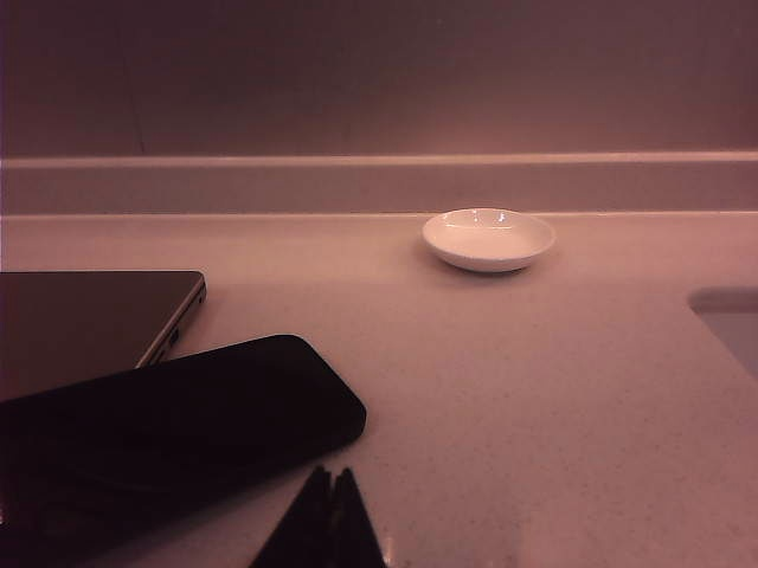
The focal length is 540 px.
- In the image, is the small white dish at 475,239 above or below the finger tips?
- In the image, the small white dish at 475,239 is above the finger tips.
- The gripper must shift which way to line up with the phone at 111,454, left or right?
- Going by the photo, left.
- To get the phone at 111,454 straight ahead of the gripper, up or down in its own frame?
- Shift down.
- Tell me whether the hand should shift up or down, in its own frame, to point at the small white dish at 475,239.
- It's down.
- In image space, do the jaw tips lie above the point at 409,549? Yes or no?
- Yes.
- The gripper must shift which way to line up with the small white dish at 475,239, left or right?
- Going by the photo, right.
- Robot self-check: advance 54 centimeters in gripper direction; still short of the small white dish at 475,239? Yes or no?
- no
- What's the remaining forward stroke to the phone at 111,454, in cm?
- 8.7 centimeters in the pointing direction.
